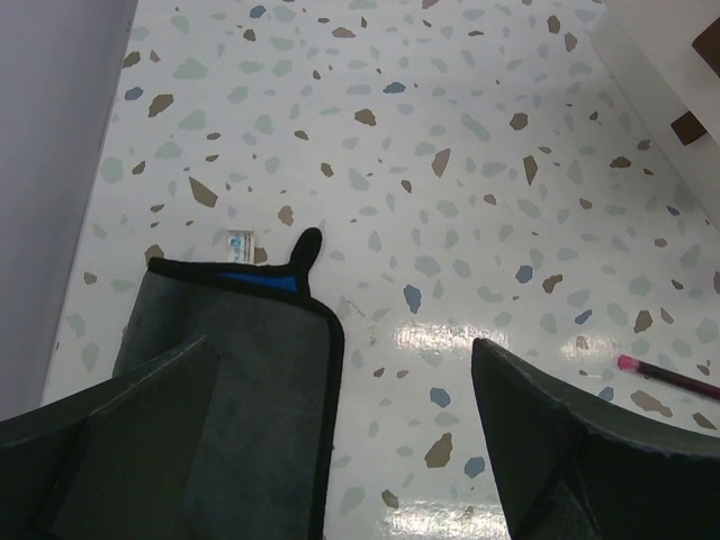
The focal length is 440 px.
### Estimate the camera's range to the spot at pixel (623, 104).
38.1 cm

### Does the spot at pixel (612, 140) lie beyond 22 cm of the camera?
Yes

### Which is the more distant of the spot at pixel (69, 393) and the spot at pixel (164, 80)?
The spot at pixel (164, 80)

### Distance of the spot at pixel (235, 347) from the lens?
30.7 cm

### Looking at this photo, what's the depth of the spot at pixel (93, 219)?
33.6 cm

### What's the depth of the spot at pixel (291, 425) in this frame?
29.6 cm

